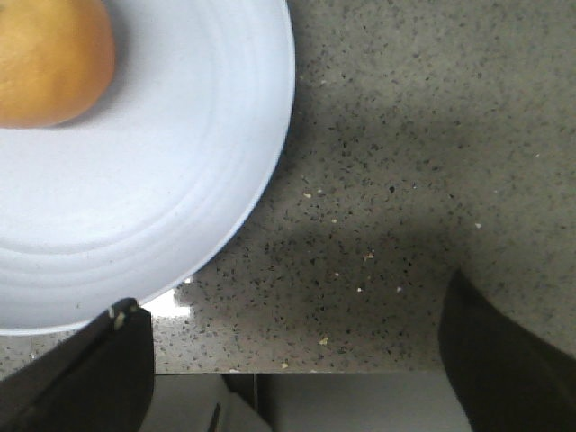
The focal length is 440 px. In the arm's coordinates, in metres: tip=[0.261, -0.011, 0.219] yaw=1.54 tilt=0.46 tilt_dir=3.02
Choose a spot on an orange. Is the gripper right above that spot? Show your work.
Orange: pixel (57, 42)
Spot straight below the gripper: (285, 290)
Error right in the image: about -0.086 m
Error up in the image: about 0.099 m
Image right, in the arm's axes = (cos(yaw), sin(yaw)) = (cos(1.54), sin(1.54)) = (0.031, 1.000)
Image up, in the arm's axes = (-sin(yaw), cos(yaw)) = (-1.000, 0.031)
Move = error right * image right + error up * image up = -0.086 * (0.031, 1.000) + 0.099 * (-1.000, 0.031) = (-0.102, -0.083) m
New position = tip + move = (0.261, -0.011) + (-0.102, -0.083) = (0.159, -0.094) m
Length of the move = sqrt((-0.102)^2 + (-0.083)^2) = 0.132 m
Lined up (within 0.02 m)? 0.132 >= 0.02, so no
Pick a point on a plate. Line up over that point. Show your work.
Plate: pixel (124, 195)
Spot straight below the gripper: (285, 290)
Error right in the image: about -0.079 m
Error up in the image: about 0.048 m
Image right, in the arm's axes = (cos(yaw), sin(yaw)) = (cos(1.54), sin(1.54)) = (0.031, 1.000)
Image up, in the arm's axes = (-sin(yaw), cos(yaw)) = (-1.000, 0.031)
Move = error right * image right + error up * image up = -0.079 * (0.031, 1.000) + 0.048 * (-1.000, 0.031) = (-0.050, -0.078) m
New position = tip + move = (0.261, -0.011) + (-0.050, -0.078) = (0.211, -0.089) m
Length of the move = sqrt((-0.050)^2 + (-0.078)^2) = 0.093 m
Lined up already (within 0.02 m)? 0.093 >= 0.02, so no
